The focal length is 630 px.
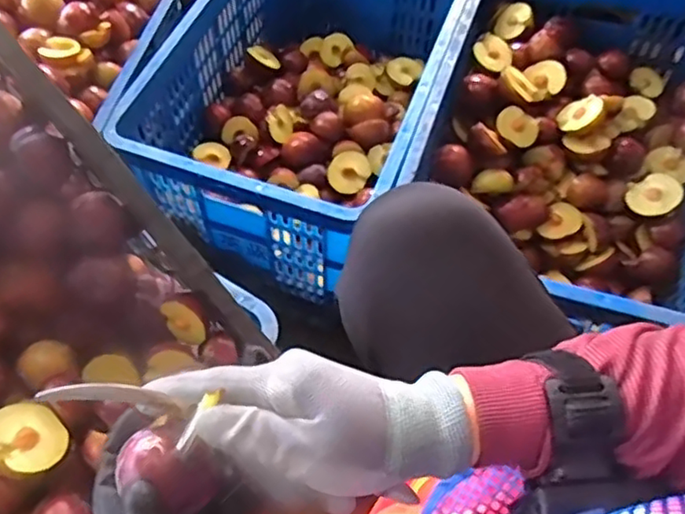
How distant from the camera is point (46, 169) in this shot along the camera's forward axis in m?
0.491

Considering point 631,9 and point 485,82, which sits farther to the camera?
point 631,9

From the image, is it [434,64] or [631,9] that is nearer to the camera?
[434,64]

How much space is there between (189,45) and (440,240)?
1.918ft

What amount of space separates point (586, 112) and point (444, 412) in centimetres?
67.9

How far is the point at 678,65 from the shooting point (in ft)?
3.486

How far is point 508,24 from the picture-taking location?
37.28 inches

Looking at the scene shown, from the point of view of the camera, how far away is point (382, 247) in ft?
1.708

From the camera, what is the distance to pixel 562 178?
900 mm

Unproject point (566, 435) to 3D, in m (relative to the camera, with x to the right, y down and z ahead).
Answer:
(0.111, 0.090, 0.326)

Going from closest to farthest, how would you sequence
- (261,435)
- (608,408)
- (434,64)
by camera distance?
(261,435) < (608,408) < (434,64)

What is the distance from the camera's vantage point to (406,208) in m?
0.514

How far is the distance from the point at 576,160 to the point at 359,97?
324 mm

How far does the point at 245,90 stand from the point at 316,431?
84.4 cm

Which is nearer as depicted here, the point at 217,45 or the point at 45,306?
the point at 45,306

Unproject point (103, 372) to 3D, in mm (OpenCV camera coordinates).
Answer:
(-206, 99, 521)

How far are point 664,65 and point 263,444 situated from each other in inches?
38.48

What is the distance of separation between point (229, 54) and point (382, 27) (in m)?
0.292

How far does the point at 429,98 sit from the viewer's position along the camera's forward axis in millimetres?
805

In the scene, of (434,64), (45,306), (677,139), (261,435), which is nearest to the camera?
(261,435)

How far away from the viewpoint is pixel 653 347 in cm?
34.3

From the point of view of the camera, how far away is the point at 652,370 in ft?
1.092

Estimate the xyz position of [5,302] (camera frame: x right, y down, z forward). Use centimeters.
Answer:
(-29.7, 4.0, 52.6)
